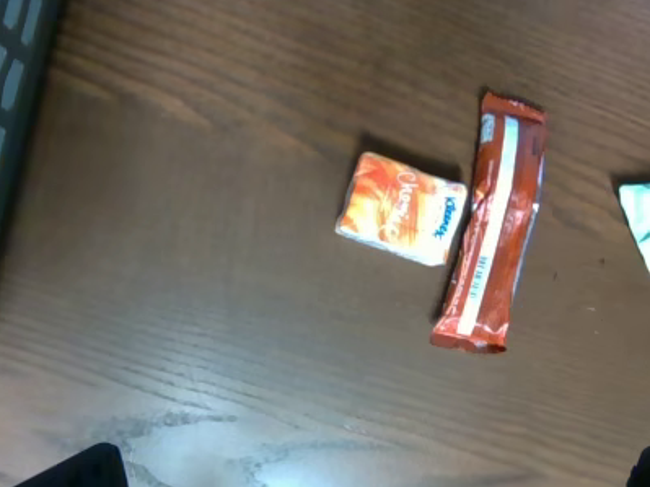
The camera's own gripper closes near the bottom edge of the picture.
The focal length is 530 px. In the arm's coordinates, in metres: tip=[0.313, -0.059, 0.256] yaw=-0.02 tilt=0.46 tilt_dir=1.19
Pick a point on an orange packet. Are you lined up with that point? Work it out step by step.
Orange packet: pixel (473, 323)
Where the gripper would land: (304, 327)
Gap right in the image ≈ 0.109 m
Gap up in the image ≈ 0.005 m
Image right, in the arm's axes = (cos(yaw), sin(yaw)) = (cos(-0.02), sin(-0.02)) = (1.000, -0.020)
Image up, in the arm's axes = (-sin(yaw), cos(yaw)) = (0.020, 1.000)
Move = gap right × image right + gap up × image up = 0.109 × (1.000, -0.020) + 0.005 × (0.020, 1.000) = (0.109, 0.003) m
Goal = tip + move = (0.313, -0.059) + (0.109, 0.003) = (0.422, -0.056) m
Length of the move = √(0.109² + 0.003²) = 0.109 m
Lined up (within 0.02 m)? 0.109 ≥ 0.02, so no
